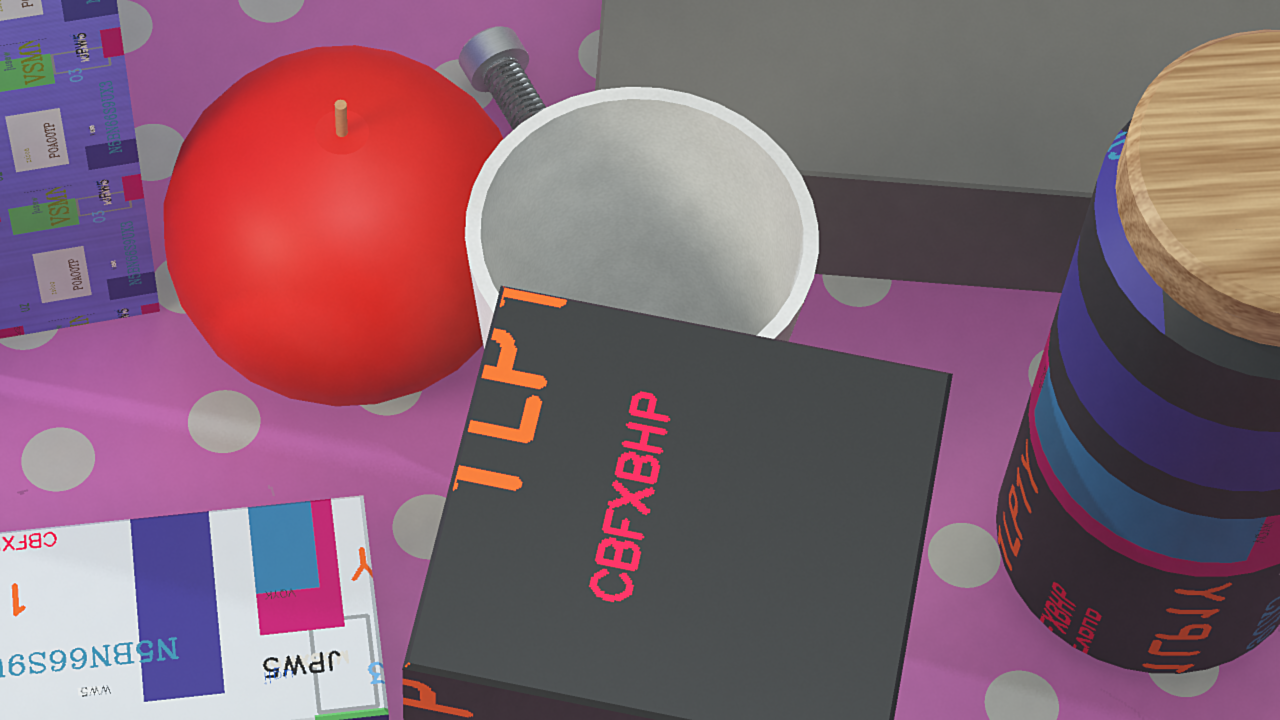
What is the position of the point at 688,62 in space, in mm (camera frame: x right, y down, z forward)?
(11, -68, 750)

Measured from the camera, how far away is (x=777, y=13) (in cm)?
75.8

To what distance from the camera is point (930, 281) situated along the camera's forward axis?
0.772 meters

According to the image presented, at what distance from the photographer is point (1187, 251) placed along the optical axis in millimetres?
598

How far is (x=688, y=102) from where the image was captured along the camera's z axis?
66.9cm

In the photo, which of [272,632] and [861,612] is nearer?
[861,612]

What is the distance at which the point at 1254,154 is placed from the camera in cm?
60.9

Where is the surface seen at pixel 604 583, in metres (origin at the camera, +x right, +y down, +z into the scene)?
(-0.005, 0.034, 0.499)

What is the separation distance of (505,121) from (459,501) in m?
0.296

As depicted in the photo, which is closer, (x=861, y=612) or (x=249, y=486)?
(x=861, y=612)

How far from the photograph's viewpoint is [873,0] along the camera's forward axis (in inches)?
29.98

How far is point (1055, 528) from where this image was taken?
0.692 m

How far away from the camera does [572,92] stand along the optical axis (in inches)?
31.33

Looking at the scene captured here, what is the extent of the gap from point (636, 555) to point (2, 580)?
0.221 metres

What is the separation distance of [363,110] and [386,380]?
0.193ft

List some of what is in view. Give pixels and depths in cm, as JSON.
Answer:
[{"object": "bolt", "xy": [501, 72], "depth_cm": 78.4}]

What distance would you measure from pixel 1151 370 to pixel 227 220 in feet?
0.660

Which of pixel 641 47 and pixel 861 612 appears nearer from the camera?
pixel 861 612
